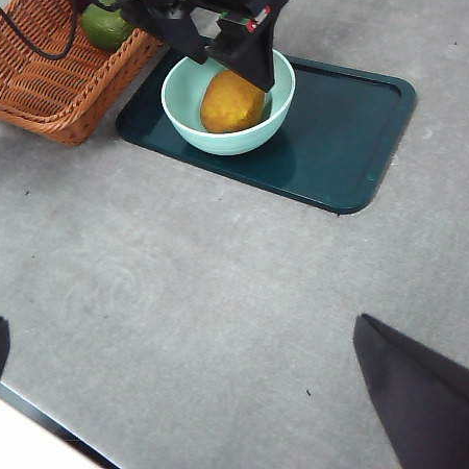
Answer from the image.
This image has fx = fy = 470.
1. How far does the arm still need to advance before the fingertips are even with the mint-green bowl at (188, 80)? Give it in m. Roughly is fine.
0.36 m
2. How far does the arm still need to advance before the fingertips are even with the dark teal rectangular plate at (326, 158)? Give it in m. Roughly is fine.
0.31 m
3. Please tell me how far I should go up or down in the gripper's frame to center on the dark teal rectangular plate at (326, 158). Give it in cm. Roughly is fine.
down: 3 cm
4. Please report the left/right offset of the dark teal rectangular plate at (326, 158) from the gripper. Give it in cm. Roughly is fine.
right: 13 cm
